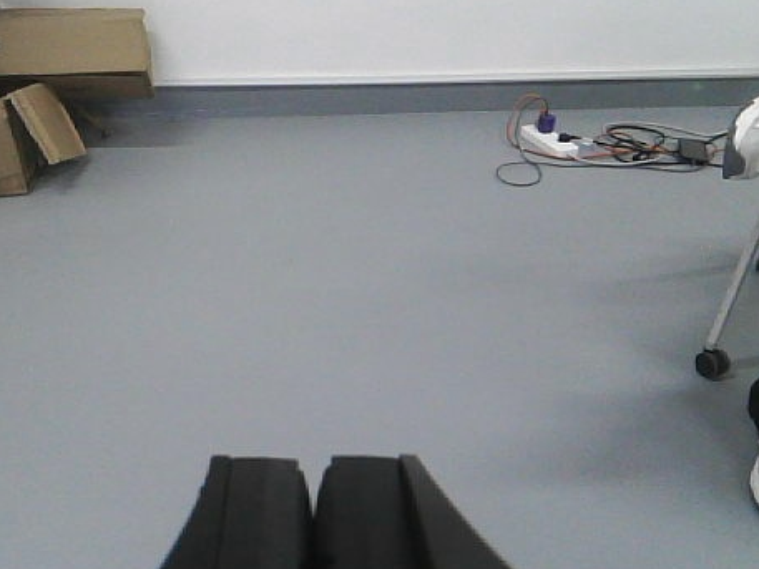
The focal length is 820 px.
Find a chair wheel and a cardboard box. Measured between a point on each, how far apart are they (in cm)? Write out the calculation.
Chair wheel: pixel (710, 362), depth: about 160.9 cm
Cardboard box: pixel (90, 52), depth: about 232.0 cm
Offset across the image: about 161.0 cm
Depth offset = 232.0 - 160.9 = 71.1 cm
Distance = sqrt(offset across the image^2 + depth offset^2) = sqrt(161.0^2 + 71.1^2) = 176.0 cm
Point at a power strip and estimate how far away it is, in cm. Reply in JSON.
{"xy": [533, 138], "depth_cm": 257.6}
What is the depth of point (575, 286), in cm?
190.1
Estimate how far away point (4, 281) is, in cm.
188.1
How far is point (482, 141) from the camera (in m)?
2.62
